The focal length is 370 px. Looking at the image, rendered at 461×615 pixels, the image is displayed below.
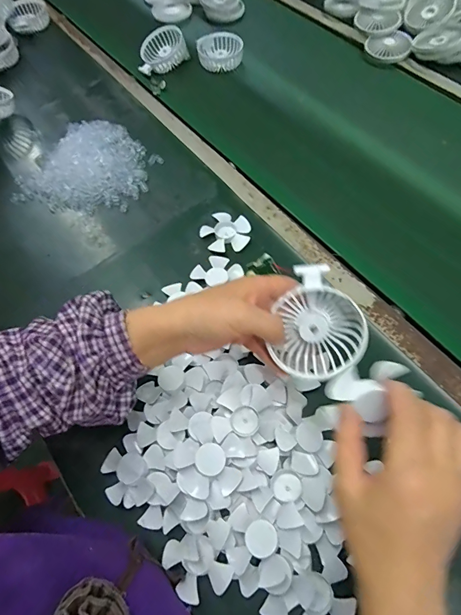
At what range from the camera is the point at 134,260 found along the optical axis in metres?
0.549

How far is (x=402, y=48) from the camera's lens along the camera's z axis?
75.4 cm

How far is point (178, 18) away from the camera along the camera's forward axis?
2.951 ft

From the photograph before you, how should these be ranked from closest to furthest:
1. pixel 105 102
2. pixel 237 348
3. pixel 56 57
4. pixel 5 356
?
pixel 5 356, pixel 237 348, pixel 105 102, pixel 56 57

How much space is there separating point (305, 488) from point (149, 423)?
0.612 ft

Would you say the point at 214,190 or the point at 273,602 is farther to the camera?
the point at 214,190

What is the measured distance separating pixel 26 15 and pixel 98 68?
297 millimetres

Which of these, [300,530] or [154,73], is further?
[154,73]

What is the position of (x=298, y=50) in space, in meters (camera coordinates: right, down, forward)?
(0.152, -0.574, 0.819)

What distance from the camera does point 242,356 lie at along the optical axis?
46.0 cm

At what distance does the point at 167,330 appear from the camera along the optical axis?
0.321 metres

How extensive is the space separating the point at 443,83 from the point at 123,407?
844mm

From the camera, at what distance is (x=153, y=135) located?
2.195 feet

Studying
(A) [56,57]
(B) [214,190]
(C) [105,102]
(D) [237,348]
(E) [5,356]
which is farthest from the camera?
(A) [56,57]

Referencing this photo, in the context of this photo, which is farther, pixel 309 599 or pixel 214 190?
pixel 214 190

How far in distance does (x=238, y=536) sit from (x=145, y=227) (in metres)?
0.428

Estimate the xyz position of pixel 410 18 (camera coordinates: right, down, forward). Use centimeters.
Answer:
(37.7, -60.4, 76.8)

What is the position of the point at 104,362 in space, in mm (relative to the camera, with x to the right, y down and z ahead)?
(-111, 49, 324)

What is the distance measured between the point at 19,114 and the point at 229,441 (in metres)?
0.766

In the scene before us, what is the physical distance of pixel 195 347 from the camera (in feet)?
1.101

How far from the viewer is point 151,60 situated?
77.3 cm

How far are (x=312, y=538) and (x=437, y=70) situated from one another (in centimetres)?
87.1

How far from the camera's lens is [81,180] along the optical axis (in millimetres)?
604
